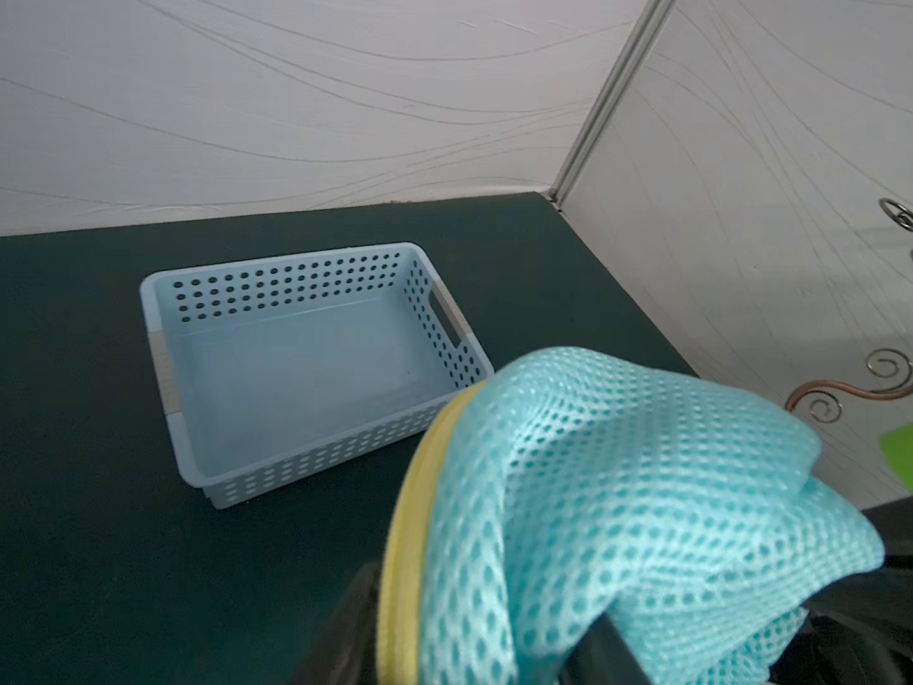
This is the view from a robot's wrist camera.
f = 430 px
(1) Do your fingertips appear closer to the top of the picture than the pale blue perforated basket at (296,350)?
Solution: No.
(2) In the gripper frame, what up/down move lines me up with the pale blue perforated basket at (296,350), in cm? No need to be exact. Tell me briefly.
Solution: Shift 13cm down.
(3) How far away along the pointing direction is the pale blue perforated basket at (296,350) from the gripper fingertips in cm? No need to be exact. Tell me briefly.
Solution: 37cm.
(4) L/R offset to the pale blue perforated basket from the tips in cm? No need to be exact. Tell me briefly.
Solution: 19cm to the left, approximately.
